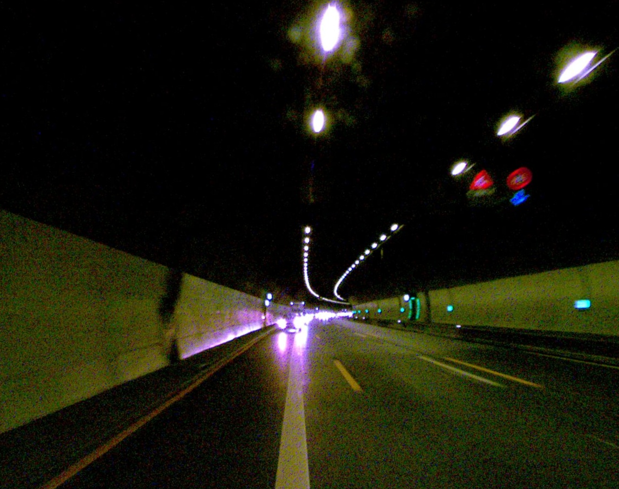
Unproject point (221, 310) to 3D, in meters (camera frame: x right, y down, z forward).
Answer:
(-4.73, 3.59, 26.05)

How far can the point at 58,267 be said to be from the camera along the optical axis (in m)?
8.31

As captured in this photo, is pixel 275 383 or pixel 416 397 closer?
pixel 416 397

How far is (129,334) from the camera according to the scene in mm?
11828

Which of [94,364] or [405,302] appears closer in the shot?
[94,364]

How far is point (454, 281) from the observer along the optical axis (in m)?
39.9

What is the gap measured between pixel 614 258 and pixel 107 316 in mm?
18907

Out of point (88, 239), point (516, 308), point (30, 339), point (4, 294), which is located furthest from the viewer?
point (516, 308)

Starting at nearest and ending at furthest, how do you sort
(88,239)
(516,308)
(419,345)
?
1. (88,239)
2. (419,345)
3. (516,308)

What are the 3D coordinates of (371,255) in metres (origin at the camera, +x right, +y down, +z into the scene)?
(6.64, 1.48, 54.80)

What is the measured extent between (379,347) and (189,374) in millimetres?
9855

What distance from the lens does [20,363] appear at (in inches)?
279

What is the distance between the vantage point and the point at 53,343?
8.17 meters

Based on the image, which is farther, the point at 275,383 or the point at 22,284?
the point at 275,383

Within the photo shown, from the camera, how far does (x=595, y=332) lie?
826 inches

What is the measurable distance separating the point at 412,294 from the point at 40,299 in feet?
171

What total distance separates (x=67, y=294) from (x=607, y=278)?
67.0 feet

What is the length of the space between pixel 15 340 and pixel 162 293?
25.3ft

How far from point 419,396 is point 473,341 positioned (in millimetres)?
12883

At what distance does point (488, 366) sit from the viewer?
13.0 meters

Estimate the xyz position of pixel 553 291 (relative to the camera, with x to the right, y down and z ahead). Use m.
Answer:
(12.15, 2.49, 25.09)

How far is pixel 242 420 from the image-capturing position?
24.0 feet

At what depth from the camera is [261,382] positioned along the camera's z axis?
11259 millimetres
